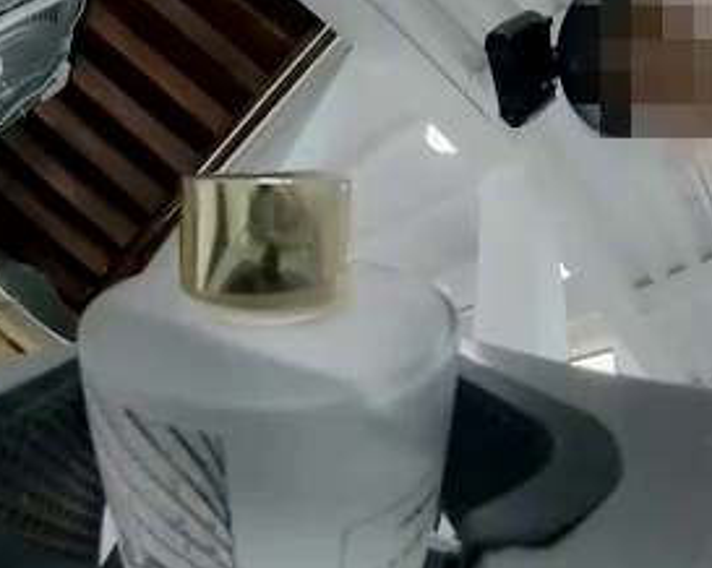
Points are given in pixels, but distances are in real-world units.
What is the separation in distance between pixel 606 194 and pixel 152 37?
2616 millimetres

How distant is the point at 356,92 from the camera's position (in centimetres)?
138.0

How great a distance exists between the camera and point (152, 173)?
1853 millimetres

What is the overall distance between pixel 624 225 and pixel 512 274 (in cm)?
139.0

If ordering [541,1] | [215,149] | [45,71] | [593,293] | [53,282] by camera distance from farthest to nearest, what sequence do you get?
1. [593,293]
2. [53,282]
3. [215,149]
4. [541,1]
5. [45,71]

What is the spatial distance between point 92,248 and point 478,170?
215.1 cm

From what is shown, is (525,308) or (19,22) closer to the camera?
(19,22)

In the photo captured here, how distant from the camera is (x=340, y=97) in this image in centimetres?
129.7

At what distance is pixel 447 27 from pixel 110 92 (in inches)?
67.23

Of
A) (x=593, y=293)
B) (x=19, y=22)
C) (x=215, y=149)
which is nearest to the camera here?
(x=19, y=22)

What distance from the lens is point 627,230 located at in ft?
7.624

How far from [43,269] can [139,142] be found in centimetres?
106.4

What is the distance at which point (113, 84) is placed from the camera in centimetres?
156.6

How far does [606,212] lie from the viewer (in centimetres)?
224.6

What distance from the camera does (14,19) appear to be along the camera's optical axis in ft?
1.977

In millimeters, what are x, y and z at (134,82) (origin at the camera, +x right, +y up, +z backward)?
(-1082, 953, -1548)

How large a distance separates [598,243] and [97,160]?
2.902 metres

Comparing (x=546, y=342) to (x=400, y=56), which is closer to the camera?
(x=546, y=342)

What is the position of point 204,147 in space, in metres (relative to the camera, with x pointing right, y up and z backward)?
(-0.764, 0.675, -1.816)

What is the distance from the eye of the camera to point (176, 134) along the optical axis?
1.776m

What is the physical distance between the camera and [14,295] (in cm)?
103.1

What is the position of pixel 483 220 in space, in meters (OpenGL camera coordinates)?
(0.564, 0.259, -1.740)

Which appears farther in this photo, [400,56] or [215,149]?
[215,149]
